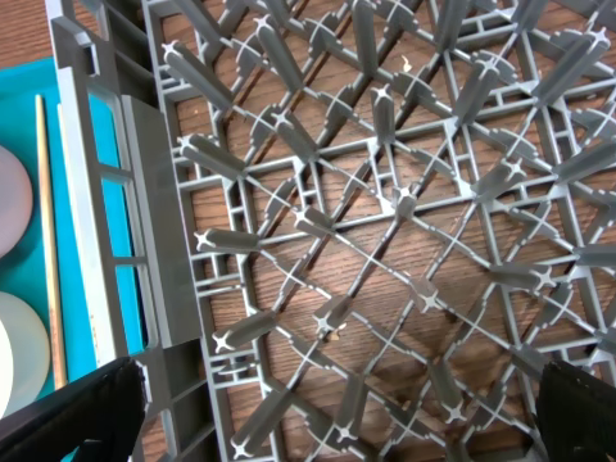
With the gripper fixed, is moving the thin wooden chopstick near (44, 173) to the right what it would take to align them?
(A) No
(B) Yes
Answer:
(B)
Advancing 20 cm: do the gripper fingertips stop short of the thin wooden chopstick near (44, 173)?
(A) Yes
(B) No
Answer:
(A)
